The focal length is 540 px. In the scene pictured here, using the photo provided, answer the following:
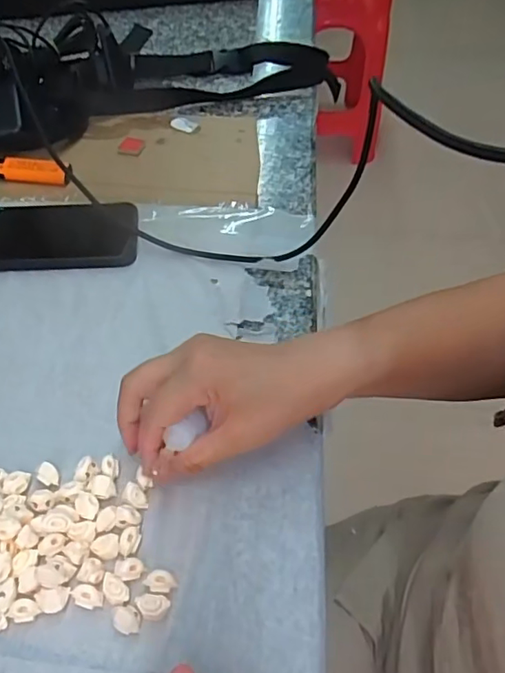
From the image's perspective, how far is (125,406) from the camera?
0.31 metres

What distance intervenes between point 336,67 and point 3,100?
1.67 metres

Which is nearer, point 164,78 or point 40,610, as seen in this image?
point 40,610

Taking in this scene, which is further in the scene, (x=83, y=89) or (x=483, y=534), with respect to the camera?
(x=83, y=89)

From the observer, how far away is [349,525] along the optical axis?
0.44 m

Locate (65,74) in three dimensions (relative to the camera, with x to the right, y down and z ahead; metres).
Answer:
(-0.211, -0.289, 0.587)

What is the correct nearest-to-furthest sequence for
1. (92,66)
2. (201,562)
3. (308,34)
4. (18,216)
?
(201,562)
(18,216)
(92,66)
(308,34)

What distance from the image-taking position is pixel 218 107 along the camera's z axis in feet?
2.10

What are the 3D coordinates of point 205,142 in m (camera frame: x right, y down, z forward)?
(-0.056, -0.206, 0.590)

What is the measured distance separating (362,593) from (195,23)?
791mm

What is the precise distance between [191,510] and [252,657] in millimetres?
82

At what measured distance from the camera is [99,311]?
1.330 feet

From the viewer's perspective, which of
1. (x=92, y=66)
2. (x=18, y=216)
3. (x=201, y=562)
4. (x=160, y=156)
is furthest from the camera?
(x=92, y=66)

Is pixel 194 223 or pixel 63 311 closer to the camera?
pixel 63 311

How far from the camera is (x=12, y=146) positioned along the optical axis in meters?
0.54

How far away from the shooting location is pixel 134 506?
301 mm

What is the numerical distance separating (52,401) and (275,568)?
7.09 inches

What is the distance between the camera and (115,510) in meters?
0.29

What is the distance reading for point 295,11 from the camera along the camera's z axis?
2.786ft

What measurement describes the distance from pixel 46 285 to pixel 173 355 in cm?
17.1

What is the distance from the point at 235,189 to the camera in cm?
53.1

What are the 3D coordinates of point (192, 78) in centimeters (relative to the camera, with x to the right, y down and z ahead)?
(-8.1, -32.0, 68.9)

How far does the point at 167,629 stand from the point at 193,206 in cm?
36.0
